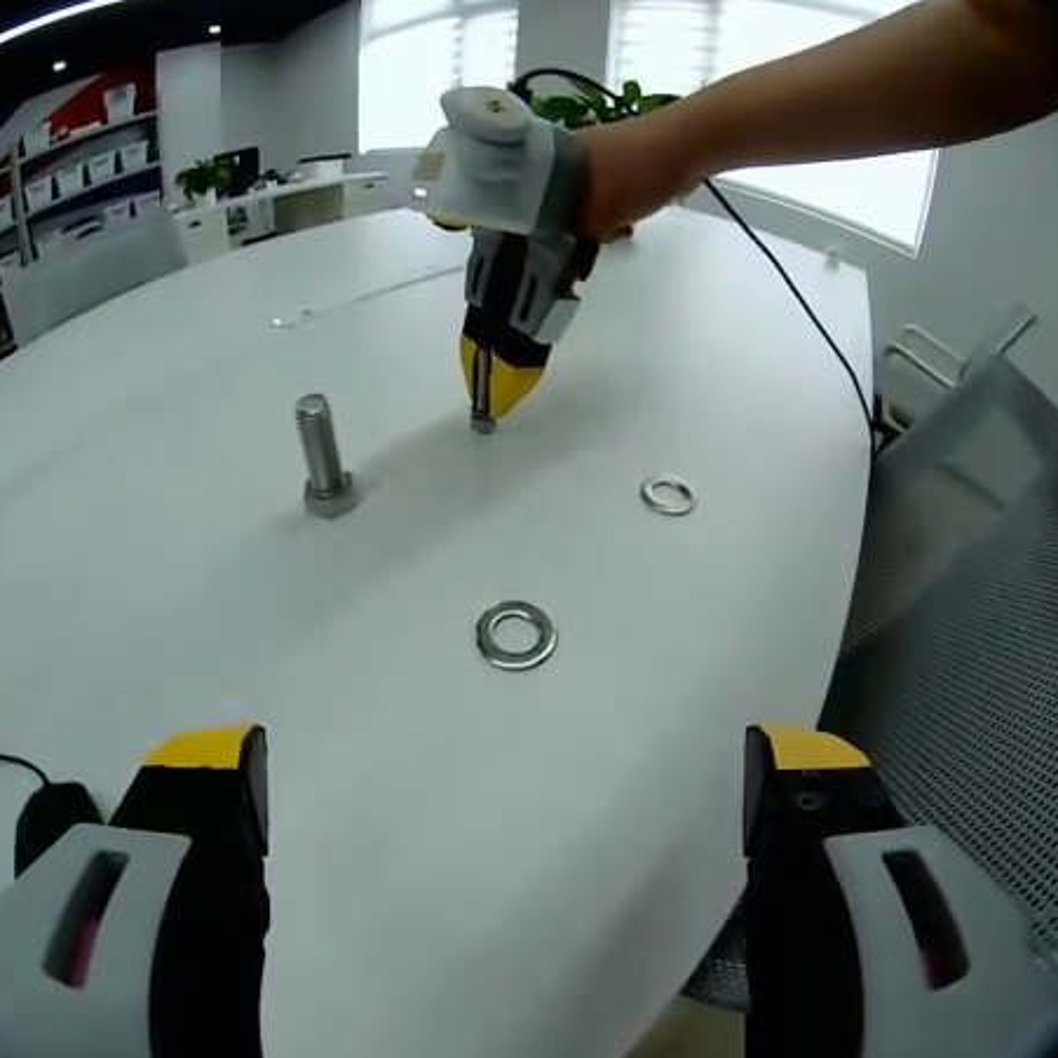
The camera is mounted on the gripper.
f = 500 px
I'd like to know the width of the small washer at (514,611).
A: 6.7 cm B: 1.1 cm C: 2.0 cm D: 3.6 cm
Answer:
D
